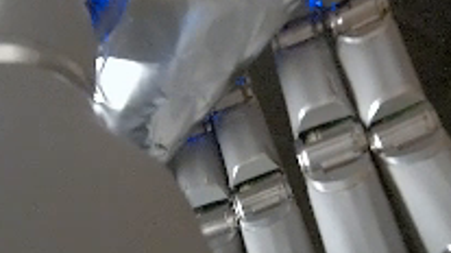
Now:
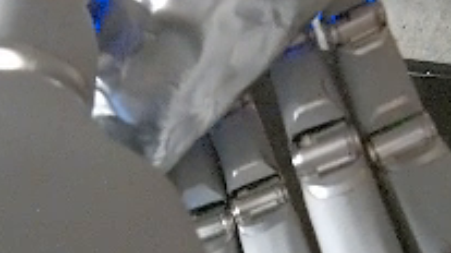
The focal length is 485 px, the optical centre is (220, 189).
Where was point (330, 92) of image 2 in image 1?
moved
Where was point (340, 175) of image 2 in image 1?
moved
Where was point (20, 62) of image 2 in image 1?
on the gripper
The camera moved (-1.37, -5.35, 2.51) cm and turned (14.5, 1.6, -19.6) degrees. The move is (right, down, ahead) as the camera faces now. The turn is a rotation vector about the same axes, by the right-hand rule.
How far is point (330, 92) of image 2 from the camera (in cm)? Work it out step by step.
Same point in image 1: it moved, so can't triangulate
Depth ≈ 10.7 cm
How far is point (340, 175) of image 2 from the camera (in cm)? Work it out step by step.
Same point in image 1: it moved, so can't triangulate
Depth ≈ 10.1 cm
